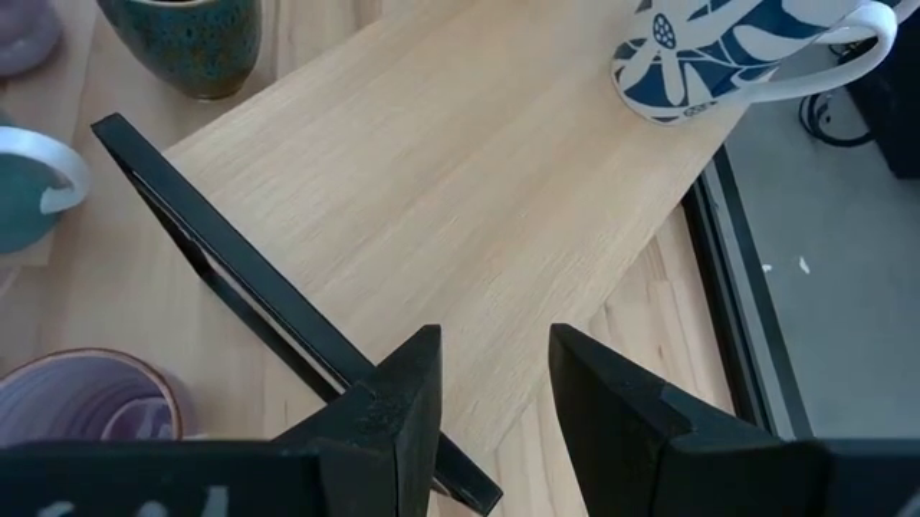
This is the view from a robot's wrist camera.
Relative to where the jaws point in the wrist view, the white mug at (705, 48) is 0.074m up.
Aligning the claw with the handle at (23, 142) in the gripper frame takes 0.231m to the left and 0.030m up.
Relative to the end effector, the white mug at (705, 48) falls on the right.
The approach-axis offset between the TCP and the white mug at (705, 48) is 0.161m.
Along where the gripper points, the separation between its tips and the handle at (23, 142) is 0.145m.
